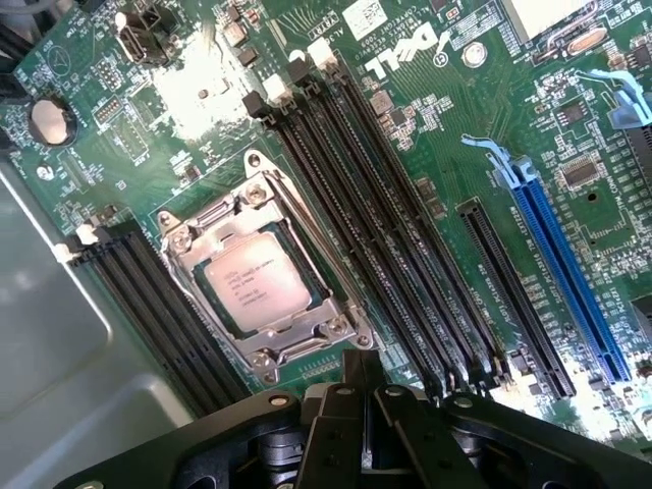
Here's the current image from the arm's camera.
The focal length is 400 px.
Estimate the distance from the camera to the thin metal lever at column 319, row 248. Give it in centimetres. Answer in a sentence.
Measured from the camera, the thin metal lever at column 319, row 248 is 17.4cm away.
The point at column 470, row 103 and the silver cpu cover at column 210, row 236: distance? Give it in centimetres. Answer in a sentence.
Between the point at column 470, row 103 and the silver cpu cover at column 210, row 236, the distance is 12.0cm.
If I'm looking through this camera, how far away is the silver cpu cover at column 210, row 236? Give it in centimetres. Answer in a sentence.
In this image, the depth of the silver cpu cover at column 210, row 236 is roughly 18.0cm.
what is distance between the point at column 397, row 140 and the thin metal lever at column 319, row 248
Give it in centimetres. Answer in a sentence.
The vector from the point at column 397, row 140 to the thin metal lever at column 319, row 248 has a length of 5.5cm.
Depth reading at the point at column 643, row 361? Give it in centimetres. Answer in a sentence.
The point at column 643, row 361 sits 15.8cm from the camera.
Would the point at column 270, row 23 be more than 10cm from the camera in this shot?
yes
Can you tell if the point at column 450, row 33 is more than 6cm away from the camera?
yes
